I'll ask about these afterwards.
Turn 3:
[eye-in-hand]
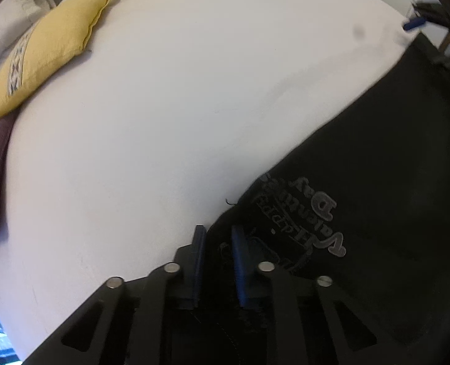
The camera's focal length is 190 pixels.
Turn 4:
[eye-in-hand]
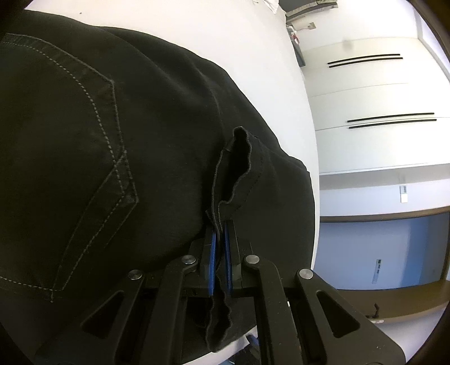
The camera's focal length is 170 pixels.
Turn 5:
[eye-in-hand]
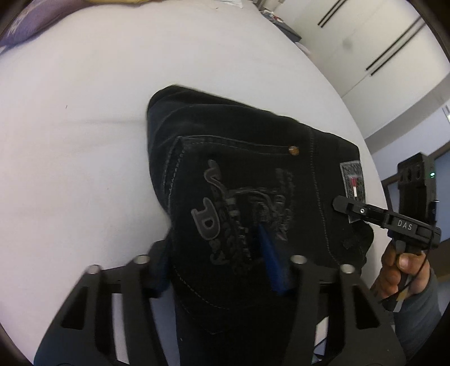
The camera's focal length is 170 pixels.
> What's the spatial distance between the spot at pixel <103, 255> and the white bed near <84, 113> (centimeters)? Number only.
13.1
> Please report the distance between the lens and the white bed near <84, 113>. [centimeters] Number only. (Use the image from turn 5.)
11.8
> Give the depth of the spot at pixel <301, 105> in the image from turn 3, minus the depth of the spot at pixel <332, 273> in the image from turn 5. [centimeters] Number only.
8.1
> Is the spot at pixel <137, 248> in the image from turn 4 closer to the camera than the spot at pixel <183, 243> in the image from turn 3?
yes
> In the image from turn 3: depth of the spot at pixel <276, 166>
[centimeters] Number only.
13.4
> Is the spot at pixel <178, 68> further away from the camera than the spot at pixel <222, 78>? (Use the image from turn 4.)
no
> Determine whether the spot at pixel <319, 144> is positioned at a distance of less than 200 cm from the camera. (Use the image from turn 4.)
yes
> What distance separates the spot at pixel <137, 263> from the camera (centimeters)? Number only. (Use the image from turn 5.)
7.3
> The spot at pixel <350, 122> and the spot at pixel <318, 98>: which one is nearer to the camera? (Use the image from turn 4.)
spot at pixel <350, 122>
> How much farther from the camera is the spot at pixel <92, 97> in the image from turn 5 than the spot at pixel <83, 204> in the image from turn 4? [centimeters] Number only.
6.3
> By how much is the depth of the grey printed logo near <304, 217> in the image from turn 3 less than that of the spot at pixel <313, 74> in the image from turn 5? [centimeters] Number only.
30.2
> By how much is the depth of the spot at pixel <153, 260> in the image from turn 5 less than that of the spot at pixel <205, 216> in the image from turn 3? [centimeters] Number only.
5.3
